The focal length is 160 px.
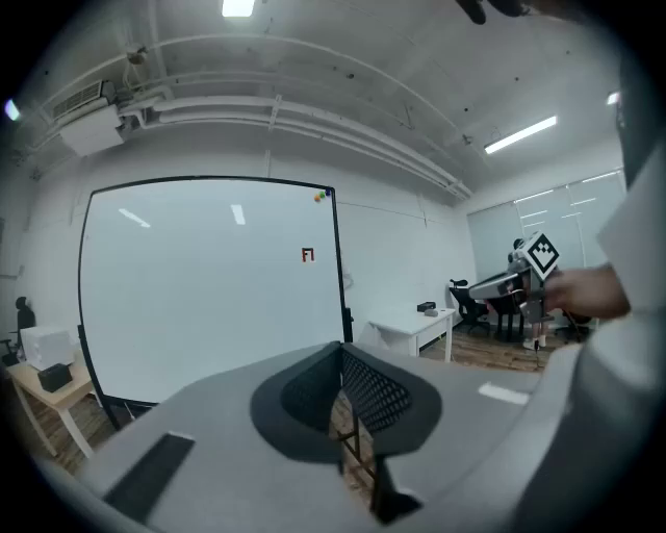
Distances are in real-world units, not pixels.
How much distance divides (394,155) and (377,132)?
461mm

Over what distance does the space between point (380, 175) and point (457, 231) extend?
2.359 meters

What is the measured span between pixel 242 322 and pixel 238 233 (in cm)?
31.8

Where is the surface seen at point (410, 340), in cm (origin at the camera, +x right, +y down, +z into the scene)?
(68.0, 67.9, 126.2)

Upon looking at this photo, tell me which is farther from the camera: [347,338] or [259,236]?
[347,338]

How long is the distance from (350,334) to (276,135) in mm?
2189

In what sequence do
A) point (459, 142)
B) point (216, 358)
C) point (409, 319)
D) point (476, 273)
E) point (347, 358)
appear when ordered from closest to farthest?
point (347, 358), point (216, 358), point (409, 319), point (459, 142), point (476, 273)

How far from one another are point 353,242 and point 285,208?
4.159 feet

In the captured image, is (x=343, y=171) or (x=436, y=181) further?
(x=436, y=181)

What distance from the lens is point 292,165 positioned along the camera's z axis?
157.5 cm

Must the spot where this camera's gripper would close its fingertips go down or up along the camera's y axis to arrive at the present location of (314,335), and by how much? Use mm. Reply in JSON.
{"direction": "down", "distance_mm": 231}

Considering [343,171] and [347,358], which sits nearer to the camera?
[347,358]

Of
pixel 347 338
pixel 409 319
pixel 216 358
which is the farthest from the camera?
pixel 409 319

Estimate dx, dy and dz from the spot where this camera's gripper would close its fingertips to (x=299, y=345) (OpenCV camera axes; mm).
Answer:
(-149, 259, 461)

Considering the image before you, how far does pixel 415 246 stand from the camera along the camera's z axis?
2.290m

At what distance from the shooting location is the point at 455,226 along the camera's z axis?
3.018m

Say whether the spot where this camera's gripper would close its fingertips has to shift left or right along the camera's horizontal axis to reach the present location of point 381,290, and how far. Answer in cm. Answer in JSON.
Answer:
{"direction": "right", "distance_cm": 56.8}

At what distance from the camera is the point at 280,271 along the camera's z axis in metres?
0.571

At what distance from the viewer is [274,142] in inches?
58.56

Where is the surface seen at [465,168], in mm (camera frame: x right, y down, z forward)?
(2912, -2188, 2563)

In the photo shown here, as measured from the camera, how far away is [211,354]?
0.423 m

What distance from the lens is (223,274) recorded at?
478mm

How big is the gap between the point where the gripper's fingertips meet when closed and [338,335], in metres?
0.599

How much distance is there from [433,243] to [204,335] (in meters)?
3.112

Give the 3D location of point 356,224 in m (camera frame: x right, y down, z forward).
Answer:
(0.256, -0.503, 1.849)

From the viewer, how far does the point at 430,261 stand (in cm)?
241.5

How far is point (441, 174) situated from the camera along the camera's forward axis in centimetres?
206.2
